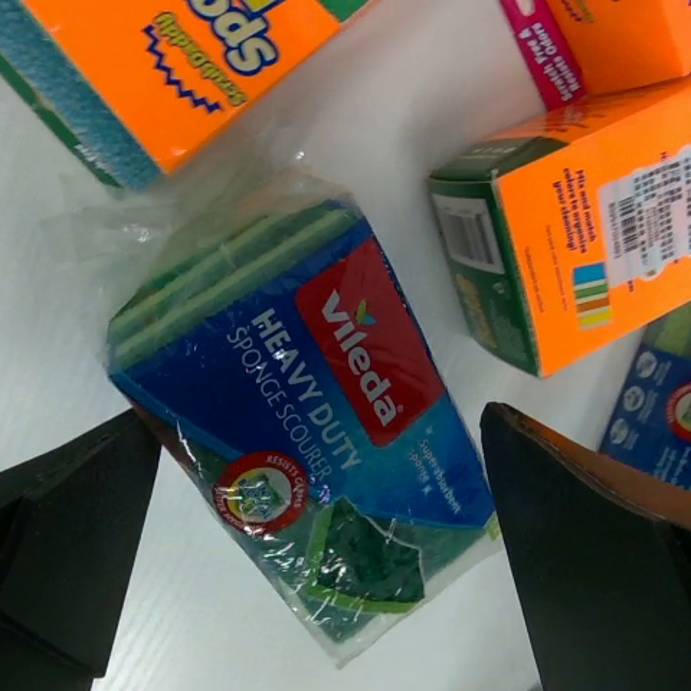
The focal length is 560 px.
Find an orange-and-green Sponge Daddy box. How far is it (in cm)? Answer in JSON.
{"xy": [603, 212], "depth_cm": 17.2}
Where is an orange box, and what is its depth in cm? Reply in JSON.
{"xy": [629, 43], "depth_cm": 17.8}
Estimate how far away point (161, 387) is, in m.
0.128
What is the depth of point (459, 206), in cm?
18.4
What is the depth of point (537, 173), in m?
0.163
